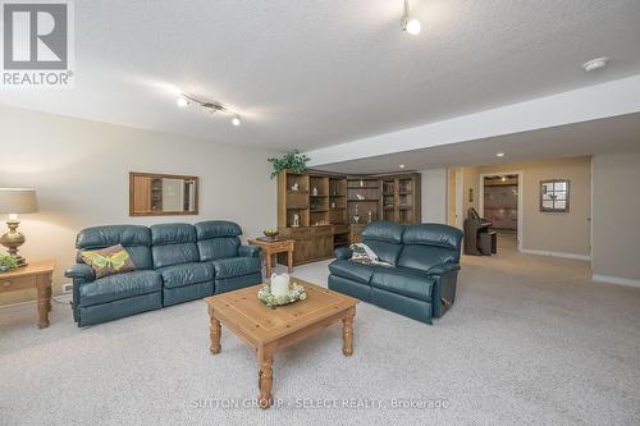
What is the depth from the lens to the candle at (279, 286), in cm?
225.4
